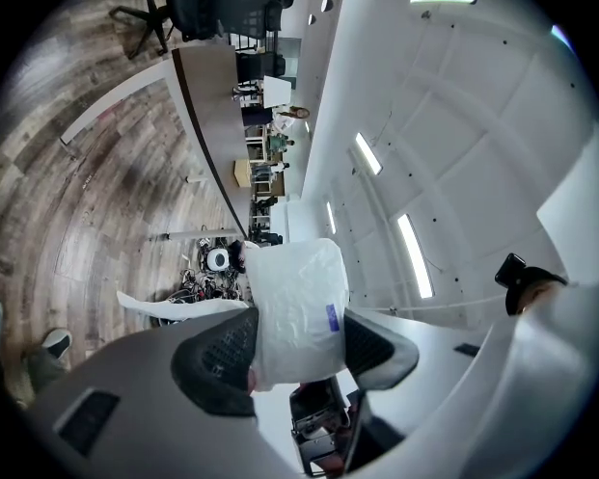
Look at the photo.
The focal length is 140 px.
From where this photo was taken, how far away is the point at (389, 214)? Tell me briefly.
The distance between the lens and the point at (389, 214) is 309.6 cm.

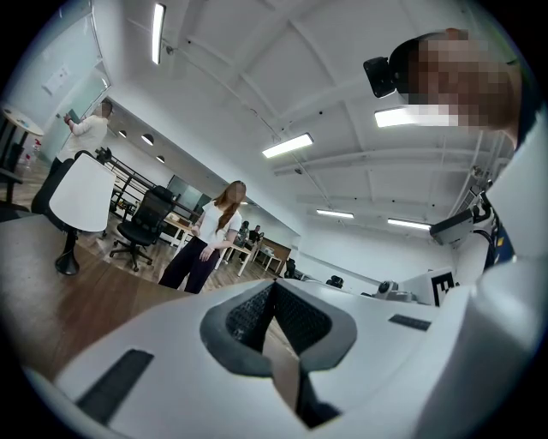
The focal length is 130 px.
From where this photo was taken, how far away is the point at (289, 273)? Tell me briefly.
The distance between the lens and the point at (289, 273) is 433.2 cm.

